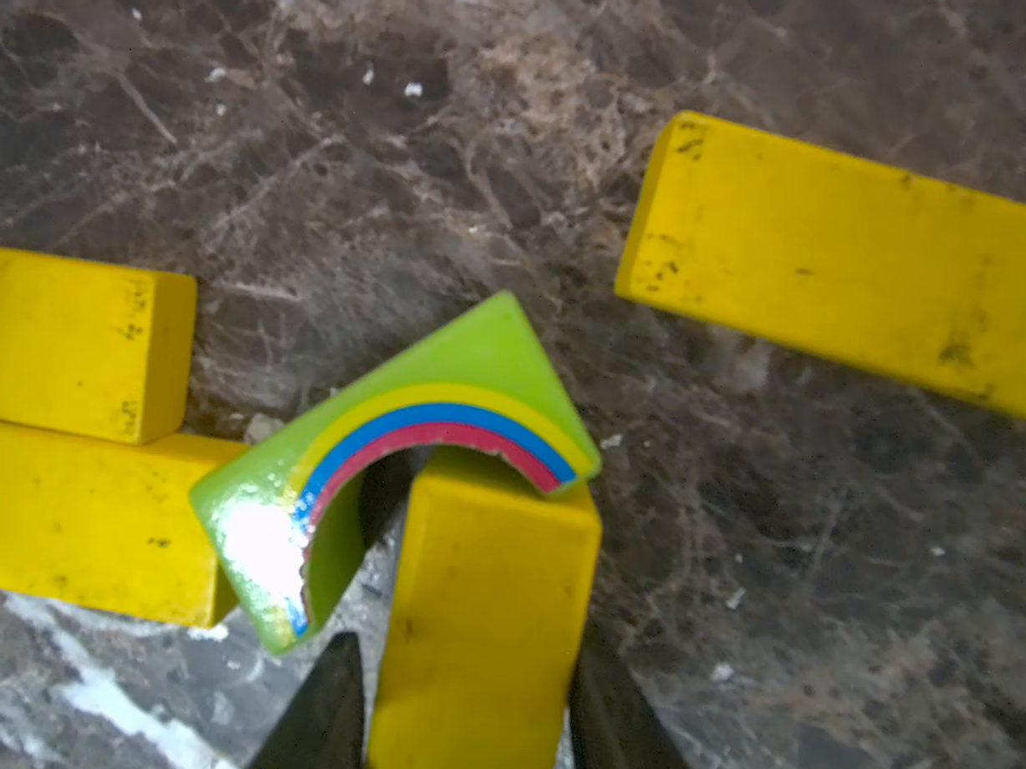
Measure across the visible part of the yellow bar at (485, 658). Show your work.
True span ≈ 2.8 cm
Edge pixels: (386, 641), (572, 674)
Span in the image = √((572 - 386)² + (674 - 641)²) = 189 px
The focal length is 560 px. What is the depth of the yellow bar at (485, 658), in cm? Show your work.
Depth = focal length · true span / span in the image = 560 · 2.8 / 189 = 8.3 cm
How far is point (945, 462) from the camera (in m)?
0.103
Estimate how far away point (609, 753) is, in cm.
6.9
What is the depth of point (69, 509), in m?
0.103
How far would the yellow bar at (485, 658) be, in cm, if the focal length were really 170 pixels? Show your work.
Depth = focal length · true span / span in the image = 170 · 2.8 / 189 = 2.5 cm
